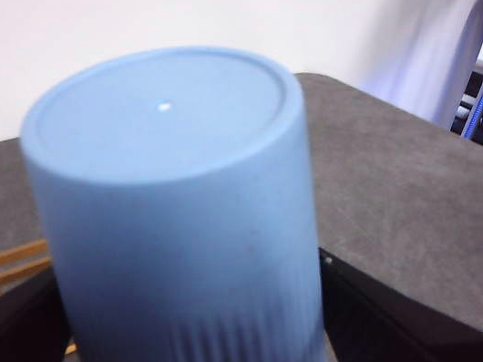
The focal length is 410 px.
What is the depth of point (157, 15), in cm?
60.5
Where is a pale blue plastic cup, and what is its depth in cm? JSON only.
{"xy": [168, 162], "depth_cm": 7.2}
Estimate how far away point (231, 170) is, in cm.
7.1
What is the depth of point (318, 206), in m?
0.497
